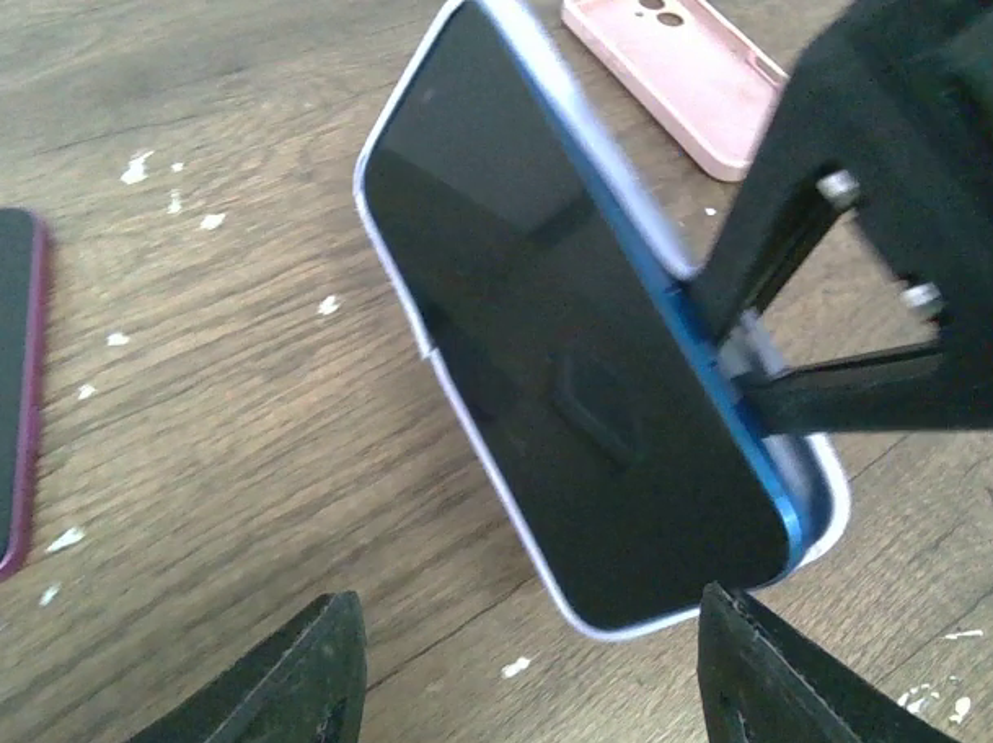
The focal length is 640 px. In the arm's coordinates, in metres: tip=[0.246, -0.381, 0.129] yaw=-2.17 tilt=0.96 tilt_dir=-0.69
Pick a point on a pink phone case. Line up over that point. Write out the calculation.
Pink phone case: pixel (23, 488)
Spot straight below the gripper: (484, 694)
Error right in the picture ≈ -0.150 m
Error up in the picture ≈ 0.058 m
Picture right, in the arm's axes = (cos(yaw), sin(yaw)) = (cos(-2.17), sin(-2.17)) = (-0.564, -0.826)
Picture up, in the arm's axes = (-sin(yaw), cos(yaw)) = (0.826, -0.564)
Move = error right × picture right + error up × picture up = -0.150 × (-0.564, -0.826) + 0.058 × (0.826, -0.564) = (0.133, 0.091) m
Goal = tip + move = (0.246, -0.381) + (0.133, 0.091) = (0.379, -0.290) m
Distance to move = √(0.133² + 0.091²) = 0.161 m
Lined up already (within 0.02 m)? 0.161 ≥ 0.02, so no
